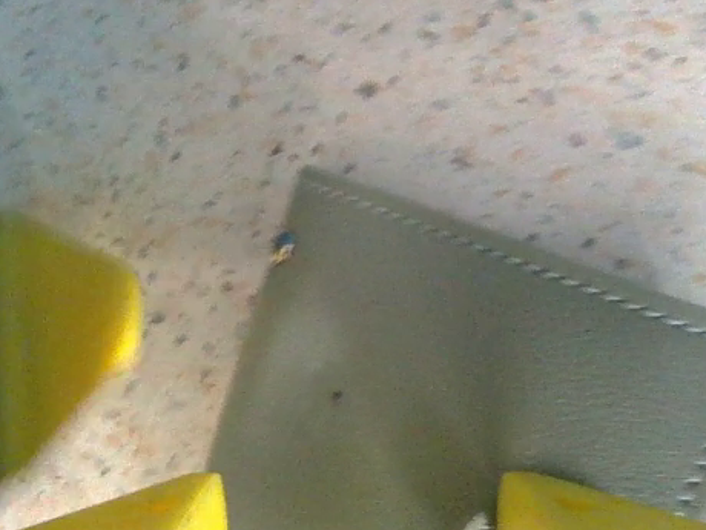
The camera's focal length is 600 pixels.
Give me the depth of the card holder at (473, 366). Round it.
10 cm.
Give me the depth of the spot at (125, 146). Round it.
14 cm.
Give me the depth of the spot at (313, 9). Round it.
13 cm.
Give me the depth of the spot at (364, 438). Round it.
10 cm.
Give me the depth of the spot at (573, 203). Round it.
11 cm.
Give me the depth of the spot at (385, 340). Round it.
10 cm.
